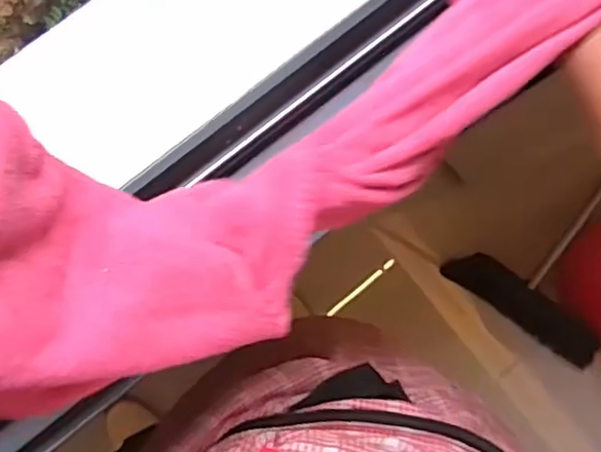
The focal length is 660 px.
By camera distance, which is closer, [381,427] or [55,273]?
[55,273]

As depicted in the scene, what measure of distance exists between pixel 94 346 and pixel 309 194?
0.09m

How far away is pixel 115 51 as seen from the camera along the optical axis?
16.51 inches

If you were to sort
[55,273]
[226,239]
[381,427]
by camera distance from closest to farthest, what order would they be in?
[55,273]
[226,239]
[381,427]

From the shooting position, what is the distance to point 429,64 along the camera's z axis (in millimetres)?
272

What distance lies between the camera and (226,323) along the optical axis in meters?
0.24

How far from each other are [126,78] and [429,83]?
233mm

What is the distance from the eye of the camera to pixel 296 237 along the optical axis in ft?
0.82

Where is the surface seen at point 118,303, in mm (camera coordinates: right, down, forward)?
(-60, 25, 214)

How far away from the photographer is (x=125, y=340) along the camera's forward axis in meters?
0.21

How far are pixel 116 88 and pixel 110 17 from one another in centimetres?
4.6

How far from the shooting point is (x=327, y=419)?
38.4cm

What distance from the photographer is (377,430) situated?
37.8cm

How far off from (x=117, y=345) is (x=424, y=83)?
0.510ft

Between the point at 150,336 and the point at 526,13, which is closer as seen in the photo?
the point at 150,336

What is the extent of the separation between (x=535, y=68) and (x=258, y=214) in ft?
0.43

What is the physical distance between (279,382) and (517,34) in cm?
26.6

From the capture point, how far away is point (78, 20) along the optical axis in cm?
40.5

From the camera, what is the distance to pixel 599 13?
0.920 ft

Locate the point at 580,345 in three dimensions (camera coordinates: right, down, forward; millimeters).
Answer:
(518, 219, 1354)

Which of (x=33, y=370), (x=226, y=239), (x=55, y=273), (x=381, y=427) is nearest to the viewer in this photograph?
(x=33, y=370)

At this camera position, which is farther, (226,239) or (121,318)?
(226,239)

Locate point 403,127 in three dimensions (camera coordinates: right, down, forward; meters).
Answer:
(0.040, -0.040, 0.271)
